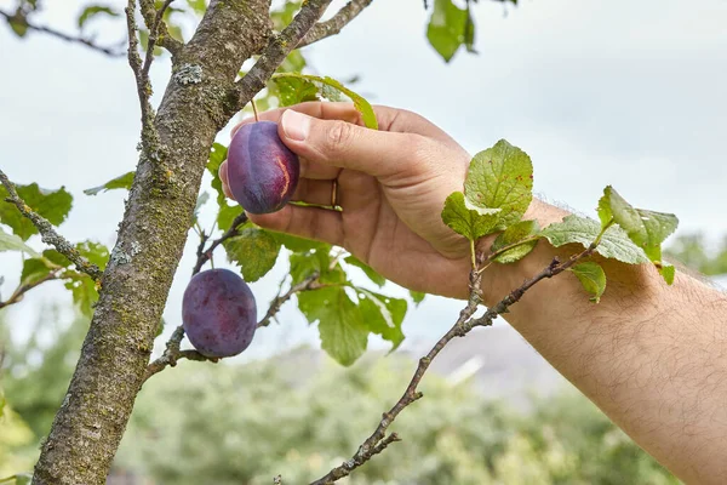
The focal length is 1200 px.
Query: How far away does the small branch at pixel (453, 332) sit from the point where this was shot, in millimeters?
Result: 563 mm or so.
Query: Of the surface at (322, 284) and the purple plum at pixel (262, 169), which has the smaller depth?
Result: The purple plum at pixel (262, 169) is nearer.
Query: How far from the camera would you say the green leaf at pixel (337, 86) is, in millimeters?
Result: About 611 mm from the camera.
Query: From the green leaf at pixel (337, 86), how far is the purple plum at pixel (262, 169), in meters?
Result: Around 0.059 m.
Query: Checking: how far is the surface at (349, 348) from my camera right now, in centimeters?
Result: That's 77.2 cm.
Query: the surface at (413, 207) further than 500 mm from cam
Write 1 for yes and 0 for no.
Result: 1
